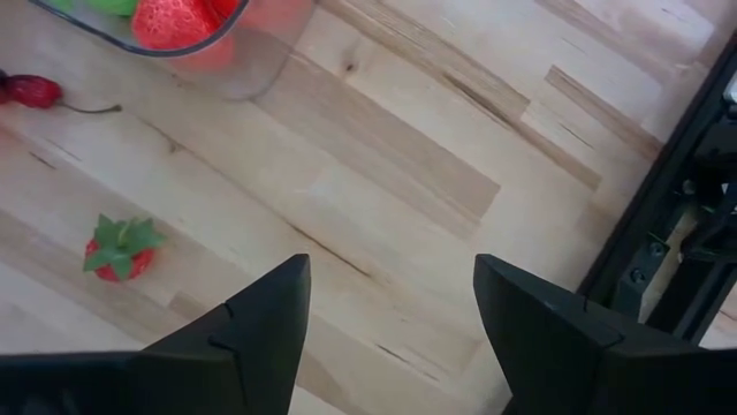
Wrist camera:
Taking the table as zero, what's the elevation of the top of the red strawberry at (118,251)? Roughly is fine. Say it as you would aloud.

three centimetres

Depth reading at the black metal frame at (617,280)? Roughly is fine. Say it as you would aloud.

twenty-three centimetres

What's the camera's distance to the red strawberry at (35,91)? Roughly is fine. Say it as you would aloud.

twenty-one centimetres

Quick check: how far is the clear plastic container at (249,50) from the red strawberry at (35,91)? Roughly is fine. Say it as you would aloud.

twelve centimetres

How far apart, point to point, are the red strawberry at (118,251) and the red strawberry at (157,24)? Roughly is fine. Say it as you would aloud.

twelve centimetres

